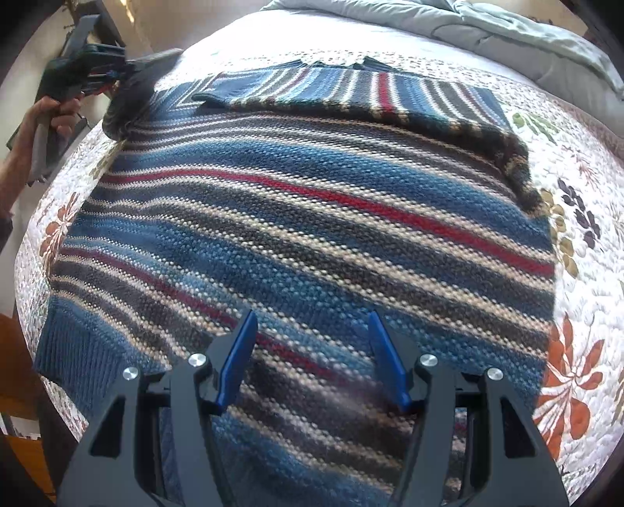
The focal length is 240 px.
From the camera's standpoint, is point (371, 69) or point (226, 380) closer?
point (226, 380)

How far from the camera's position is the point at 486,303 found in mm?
114

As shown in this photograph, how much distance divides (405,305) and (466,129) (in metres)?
0.16

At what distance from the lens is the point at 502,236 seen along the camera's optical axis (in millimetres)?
127

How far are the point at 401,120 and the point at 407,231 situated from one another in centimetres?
11.4

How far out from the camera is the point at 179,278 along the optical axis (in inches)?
5.83

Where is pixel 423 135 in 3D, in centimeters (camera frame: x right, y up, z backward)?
(9.8, 10.8, -17.8)

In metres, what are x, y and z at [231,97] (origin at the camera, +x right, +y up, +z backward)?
(-0.105, 0.203, -0.244)

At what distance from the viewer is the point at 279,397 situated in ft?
0.38

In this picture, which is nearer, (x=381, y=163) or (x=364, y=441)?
(x=364, y=441)

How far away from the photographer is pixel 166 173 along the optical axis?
0.663 feet

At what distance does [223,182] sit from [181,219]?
1.78 inches

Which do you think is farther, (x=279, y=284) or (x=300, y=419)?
(x=279, y=284)

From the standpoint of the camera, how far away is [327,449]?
3.90 inches

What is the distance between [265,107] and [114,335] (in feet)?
0.86

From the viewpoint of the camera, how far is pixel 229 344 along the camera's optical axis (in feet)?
0.29

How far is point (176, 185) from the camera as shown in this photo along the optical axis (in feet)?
0.62
